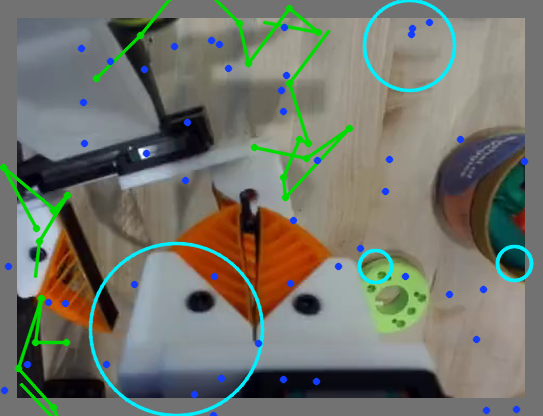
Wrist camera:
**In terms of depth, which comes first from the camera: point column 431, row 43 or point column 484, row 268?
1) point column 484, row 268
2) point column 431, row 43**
2)

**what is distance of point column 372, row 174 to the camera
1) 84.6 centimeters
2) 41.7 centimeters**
2)

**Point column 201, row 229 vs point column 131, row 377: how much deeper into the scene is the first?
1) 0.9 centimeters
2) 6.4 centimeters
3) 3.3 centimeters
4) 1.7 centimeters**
2)

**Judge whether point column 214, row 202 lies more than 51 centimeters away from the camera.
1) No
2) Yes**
1)

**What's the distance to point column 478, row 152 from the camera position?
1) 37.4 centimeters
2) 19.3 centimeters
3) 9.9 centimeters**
1)

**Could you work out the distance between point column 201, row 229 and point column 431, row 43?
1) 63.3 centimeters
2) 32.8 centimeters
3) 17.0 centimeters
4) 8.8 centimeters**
2)

